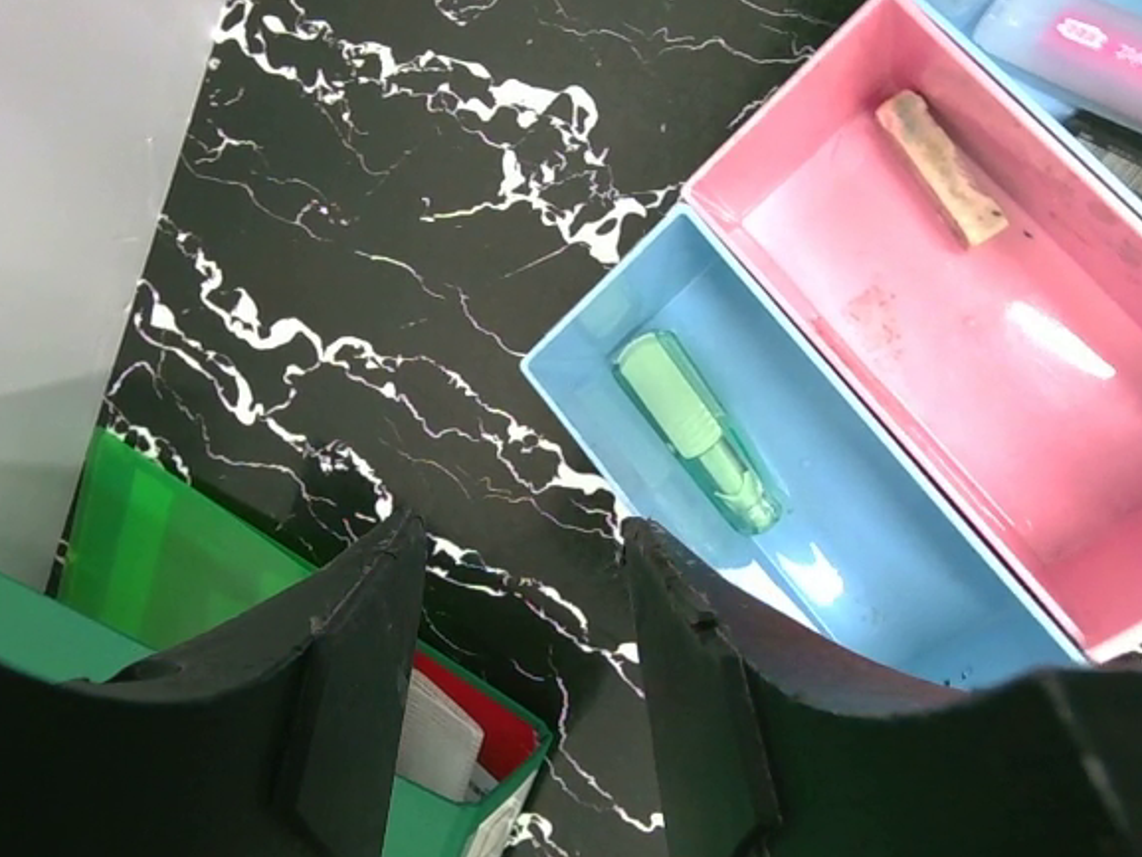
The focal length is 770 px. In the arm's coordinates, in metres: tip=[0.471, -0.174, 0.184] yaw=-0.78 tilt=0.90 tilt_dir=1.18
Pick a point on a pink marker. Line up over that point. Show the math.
Pink marker: at (1101, 52)
Going straight down, the gripper lands at: (705, 470)
Offset right in the picture ~ 0.115 m
Offset up in the picture ~ 0.129 m
Picture right, in the arm's axes = (cos(yaw), sin(yaw)) = (cos(-0.78), sin(-0.78)) = (0.711, -0.703)
Picture up, in the arm's axes = (-sin(yaw), cos(yaw)) = (0.703, 0.711)
Move = offset right * picture right + offset up * picture up = 0.115 * (0.711, -0.703) + 0.129 * (0.703, 0.711) = (0.172, 0.011) m
Goal = tip + move = (0.471, -0.174) + (0.172, 0.011) = (0.643, -0.163) m
Distance to move = sqrt(0.172**2 + 0.011**2) = 0.172 m
Lined up before the move (within 0.02 m)? 0.172 >= 0.02, so no
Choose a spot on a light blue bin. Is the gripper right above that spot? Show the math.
Light blue bin: at (869, 551)
Going straight down, the gripper lands at: (705, 470)
Offset right in the picture ~ 0.057 m
Offset up in the picture ~ -0.028 m
Picture right, in the arm's axes = (cos(yaw), sin(yaw)) = (cos(-0.78), sin(-0.78)) = (0.711, -0.703)
Picture up, in the arm's axes = (-sin(yaw), cos(yaw)) = (0.703, 0.711)
Move = offset right * picture right + offset up * picture up = 0.057 * (0.711, -0.703) + (-0.028) * (0.703, 0.711) = (0.021, -0.060) m
Goal = tip + move = (0.471, -0.174) + (0.021, -0.060) = (0.492, -0.234) m
Distance to move = sqrt(0.021**2 + (-0.060)**2) = 0.064 m
Lined up (within 0.02 m)? 0.064 >= 0.02, so no
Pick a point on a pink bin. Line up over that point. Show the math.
Pink bin: at (1010, 357)
Going straight down, the gripper lands at: (705, 470)
Offset right in the picture ~ 0.098 m
Offset up in the picture ~ 0.042 m
Picture right, in the arm's axes = (cos(yaw), sin(yaw)) = (cos(-0.78), sin(-0.78)) = (0.711, -0.703)
Picture up, in the arm's axes = (-sin(yaw), cos(yaw)) = (0.703, 0.711)
Move = offset right * picture right + offset up * picture up = 0.098 * (0.711, -0.703) + 0.042 * (0.703, 0.711) = (0.099, -0.039) m
Goal = tip + move = (0.471, -0.174) + (0.099, -0.039) = (0.570, -0.213) m
Distance to move = sqrt(0.099**2 + (-0.039)**2) = 0.106 m
Lined up before the move (within 0.02 m)? 0.106 >= 0.02, so no
